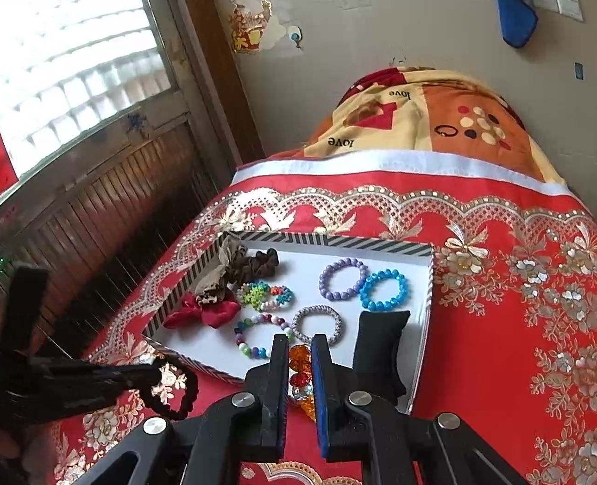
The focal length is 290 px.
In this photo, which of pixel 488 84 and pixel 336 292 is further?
pixel 488 84

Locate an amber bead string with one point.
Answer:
(299, 355)

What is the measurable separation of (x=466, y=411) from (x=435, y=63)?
0.752 m

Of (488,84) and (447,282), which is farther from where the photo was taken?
(488,84)

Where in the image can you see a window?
(59, 49)

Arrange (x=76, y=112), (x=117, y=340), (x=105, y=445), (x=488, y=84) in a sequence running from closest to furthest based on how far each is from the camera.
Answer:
(x=105, y=445) < (x=117, y=340) < (x=76, y=112) < (x=488, y=84)

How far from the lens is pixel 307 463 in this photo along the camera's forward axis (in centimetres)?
19.8

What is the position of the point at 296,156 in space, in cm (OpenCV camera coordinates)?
(-0.3, -18.2, 58.5)

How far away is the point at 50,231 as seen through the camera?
1.317 ft

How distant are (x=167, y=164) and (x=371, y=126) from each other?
50.2 centimetres

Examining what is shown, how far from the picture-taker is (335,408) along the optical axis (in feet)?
0.232

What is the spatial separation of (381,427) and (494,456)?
0.033m

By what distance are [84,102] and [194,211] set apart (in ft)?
1.445

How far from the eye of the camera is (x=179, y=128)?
0.688 m

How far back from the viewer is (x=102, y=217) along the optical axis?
51.5 centimetres

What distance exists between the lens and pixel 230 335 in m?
0.337

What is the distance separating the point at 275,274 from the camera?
0.410 meters

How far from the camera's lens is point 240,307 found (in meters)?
0.344

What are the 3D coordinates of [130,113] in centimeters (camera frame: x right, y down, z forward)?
(-38.6, -31.3, 53.8)
